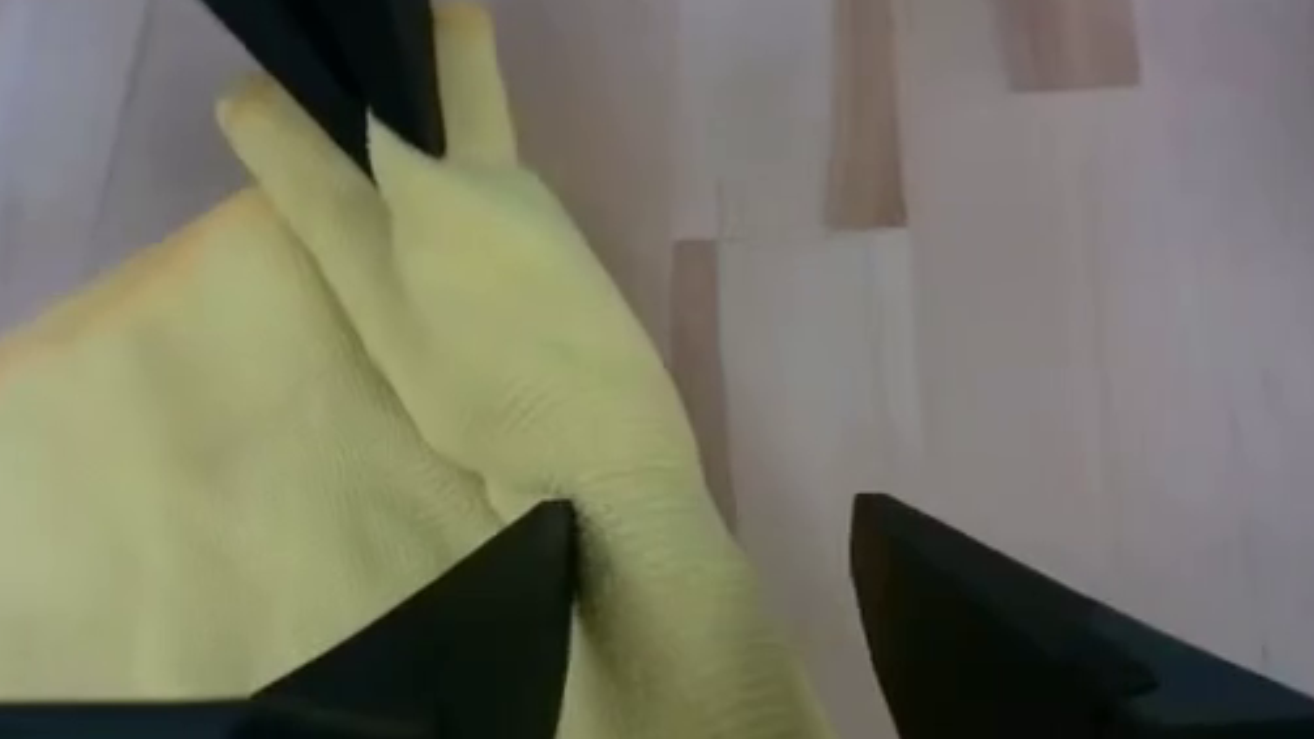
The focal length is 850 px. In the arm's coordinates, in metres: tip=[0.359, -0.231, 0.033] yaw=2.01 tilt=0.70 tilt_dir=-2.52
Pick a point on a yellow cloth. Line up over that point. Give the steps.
Yellow cloth: at (113, 518)
Going straight down, the gripper lands at: (707, 535)
Error right in the picture ≈ -0.116 m
Error up in the picture ≈ 0.011 m
Picture right, in the arm's axes = (cos(yaw), sin(yaw)) = (cos(2.01), sin(2.01)) = (-0.425, 0.905)
Picture up, in the arm's axes = (-sin(yaw), cos(yaw)) = (-0.905, -0.425)
Move = error right × picture right + error up × picture up = -0.116 × (-0.425, 0.905) + 0.011 × (-0.905, -0.425) = (0.039, -0.110) m
Target = tip + move = (0.359, -0.231) + (0.039, -0.110) = (0.398, -0.341) m
Distance to move = √(0.039² + (-0.110)²) = 0.117 m
Lined up before the move (within 0.02 m)? 0.117 ≥ 0.02, so no
